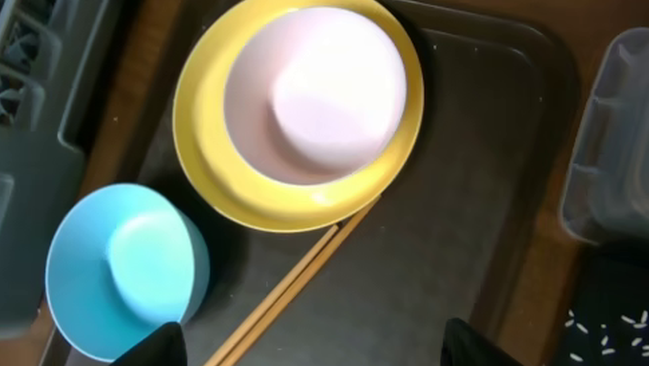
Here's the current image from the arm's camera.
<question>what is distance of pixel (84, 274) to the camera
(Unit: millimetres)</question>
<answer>approximately 316 mm</answer>
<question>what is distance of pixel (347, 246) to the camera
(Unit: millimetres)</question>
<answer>approximately 303 mm</answer>
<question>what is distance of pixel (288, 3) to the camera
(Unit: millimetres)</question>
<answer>approximately 329 mm</answer>
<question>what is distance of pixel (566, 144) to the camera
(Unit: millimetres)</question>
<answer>approximately 285 mm</answer>
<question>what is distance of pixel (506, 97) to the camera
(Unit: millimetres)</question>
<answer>approximately 300 mm</answer>
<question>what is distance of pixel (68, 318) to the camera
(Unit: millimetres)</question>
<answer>approximately 291 mm</answer>
